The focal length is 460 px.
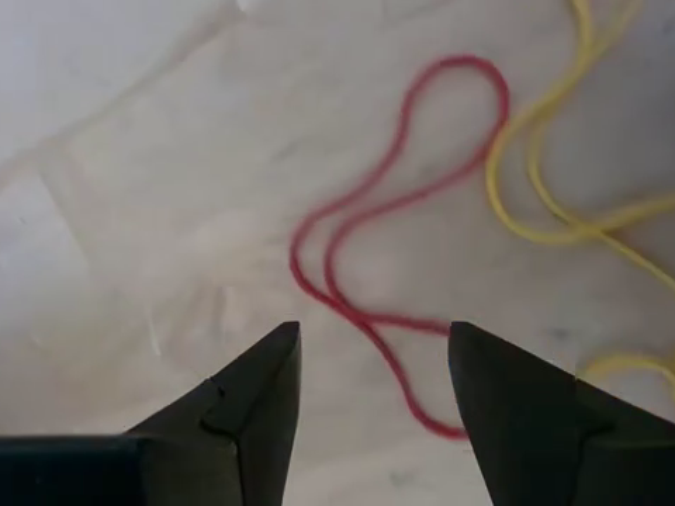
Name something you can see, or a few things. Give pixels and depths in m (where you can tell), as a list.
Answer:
- red band [377,214]
- desk [62,184]: 0.166 m

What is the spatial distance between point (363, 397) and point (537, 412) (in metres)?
0.10

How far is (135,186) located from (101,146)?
0.059 ft

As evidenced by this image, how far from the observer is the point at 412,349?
5.82 inches

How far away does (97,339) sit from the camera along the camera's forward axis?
0.595 ft

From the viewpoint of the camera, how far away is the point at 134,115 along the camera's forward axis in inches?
5.95

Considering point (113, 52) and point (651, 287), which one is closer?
point (651, 287)

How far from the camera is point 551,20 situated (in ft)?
0.38

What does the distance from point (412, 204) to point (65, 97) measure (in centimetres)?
12.5

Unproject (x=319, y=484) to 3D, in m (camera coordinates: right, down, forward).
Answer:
(-0.007, 0.088, 0.172)

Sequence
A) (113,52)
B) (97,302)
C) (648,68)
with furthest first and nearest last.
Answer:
(97,302) → (113,52) → (648,68)

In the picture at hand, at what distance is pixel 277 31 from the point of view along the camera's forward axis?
0.13m

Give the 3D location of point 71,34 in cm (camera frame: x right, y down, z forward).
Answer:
(-8.9, -7.3, 14.9)

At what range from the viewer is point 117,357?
18.1 centimetres

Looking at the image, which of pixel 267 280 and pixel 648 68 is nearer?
pixel 648 68

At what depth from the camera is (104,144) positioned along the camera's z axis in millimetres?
157

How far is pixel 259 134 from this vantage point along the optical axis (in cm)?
14.2

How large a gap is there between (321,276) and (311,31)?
0.241 feet
